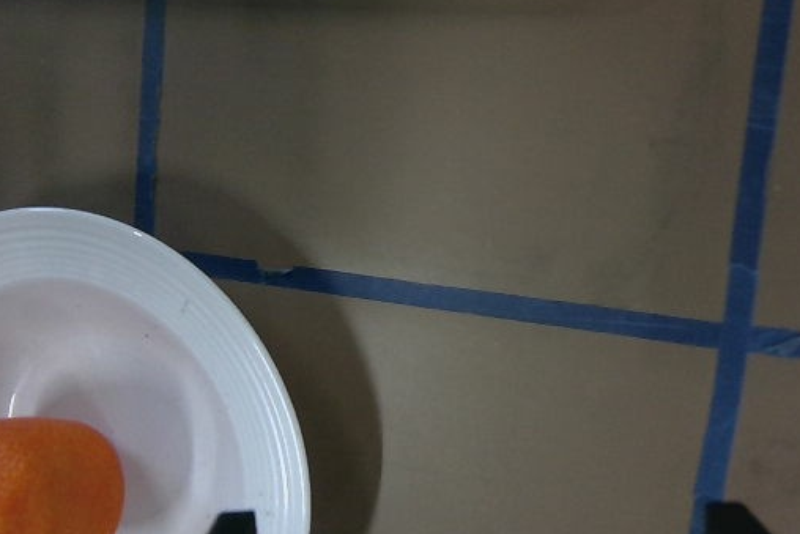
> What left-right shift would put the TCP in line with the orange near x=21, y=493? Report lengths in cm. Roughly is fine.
Left by 17 cm
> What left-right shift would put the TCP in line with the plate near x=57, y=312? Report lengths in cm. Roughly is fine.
Left by 17 cm
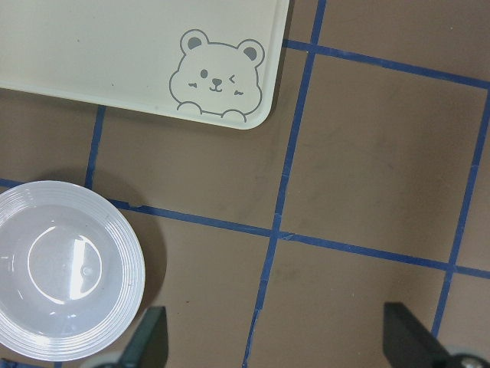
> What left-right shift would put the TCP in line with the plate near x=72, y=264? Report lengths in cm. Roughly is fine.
Left by 24 cm
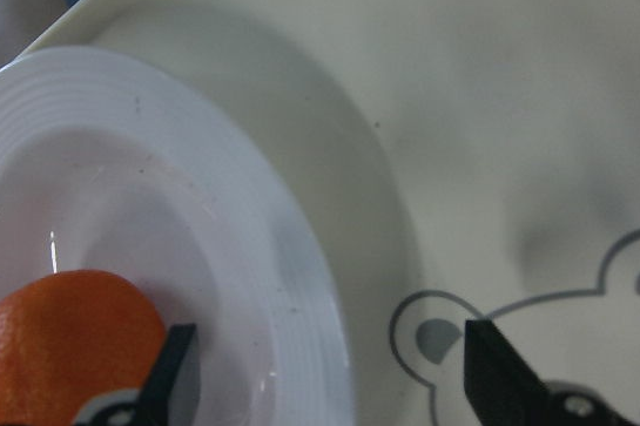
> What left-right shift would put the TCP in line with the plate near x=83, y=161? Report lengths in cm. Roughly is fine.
Left by 10 cm
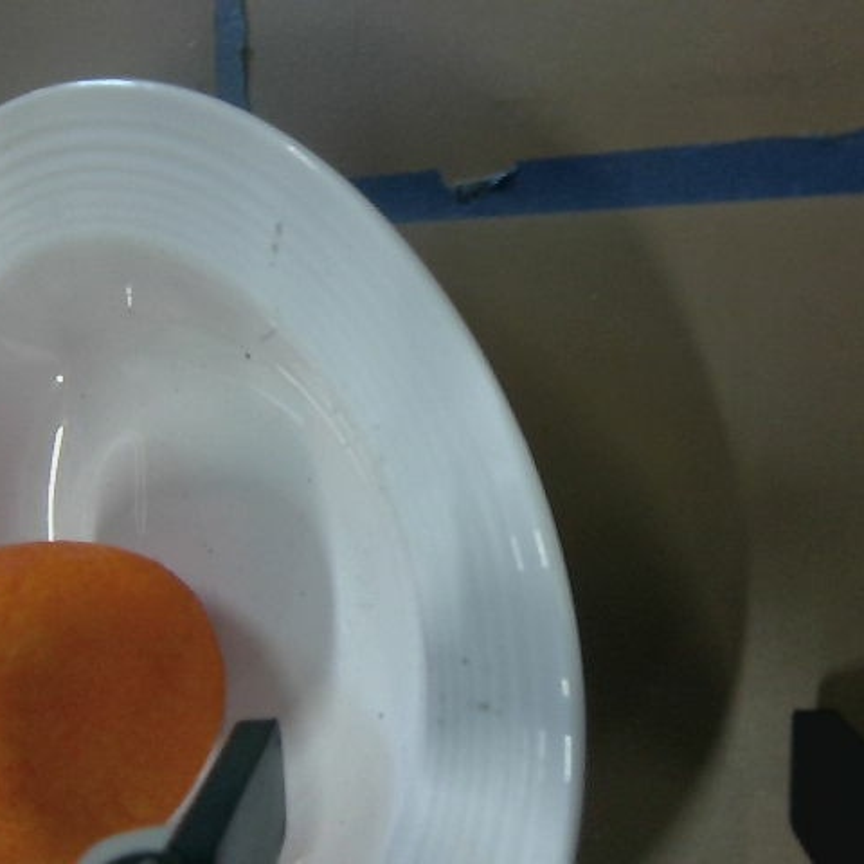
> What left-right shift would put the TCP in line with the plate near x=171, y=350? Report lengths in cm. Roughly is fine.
Left by 8 cm
